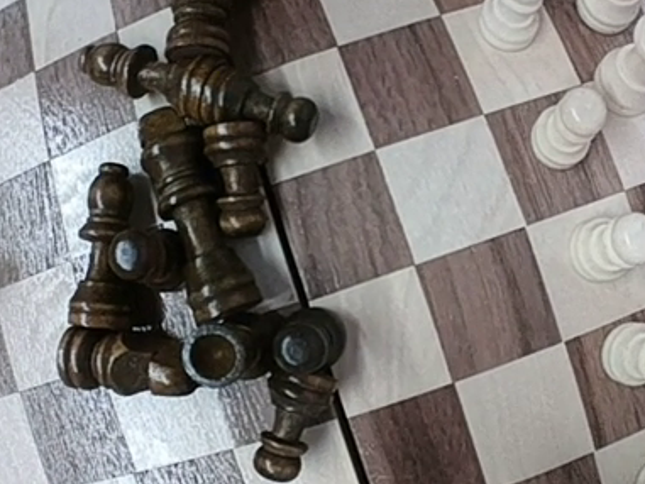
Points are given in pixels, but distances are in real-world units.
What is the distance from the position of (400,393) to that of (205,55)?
9.7 cm

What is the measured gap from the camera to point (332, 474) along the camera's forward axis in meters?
0.137

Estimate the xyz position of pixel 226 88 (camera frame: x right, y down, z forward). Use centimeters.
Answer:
(-2.3, -3.6, 13.3)

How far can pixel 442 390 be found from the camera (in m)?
0.137

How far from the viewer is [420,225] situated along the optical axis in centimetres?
14.2

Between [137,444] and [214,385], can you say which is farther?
[137,444]

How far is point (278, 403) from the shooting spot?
0.415 ft

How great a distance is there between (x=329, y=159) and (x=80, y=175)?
7.0cm

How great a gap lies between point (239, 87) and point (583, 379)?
112mm

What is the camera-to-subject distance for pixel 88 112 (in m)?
0.155

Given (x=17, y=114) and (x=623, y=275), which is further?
(x=17, y=114)

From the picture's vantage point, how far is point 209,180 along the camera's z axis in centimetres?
13.7

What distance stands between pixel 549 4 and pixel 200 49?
0.096m

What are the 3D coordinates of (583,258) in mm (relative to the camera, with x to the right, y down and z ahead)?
(63, 4, 130)

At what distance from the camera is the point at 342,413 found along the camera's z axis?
140 millimetres

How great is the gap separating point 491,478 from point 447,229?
0.209ft

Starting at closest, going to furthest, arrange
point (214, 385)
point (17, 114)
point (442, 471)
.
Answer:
1. point (214, 385)
2. point (442, 471)
3. point (17, 114)

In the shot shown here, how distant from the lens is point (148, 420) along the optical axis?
144 mm

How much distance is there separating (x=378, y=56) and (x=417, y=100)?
16 millimetres

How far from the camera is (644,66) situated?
0.393 feet

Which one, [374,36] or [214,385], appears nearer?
[214,385]

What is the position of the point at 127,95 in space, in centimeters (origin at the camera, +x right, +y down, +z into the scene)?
(-5.2, -3.9, 14.6)

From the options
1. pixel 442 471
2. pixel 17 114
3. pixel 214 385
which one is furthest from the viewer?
pixel 17 114
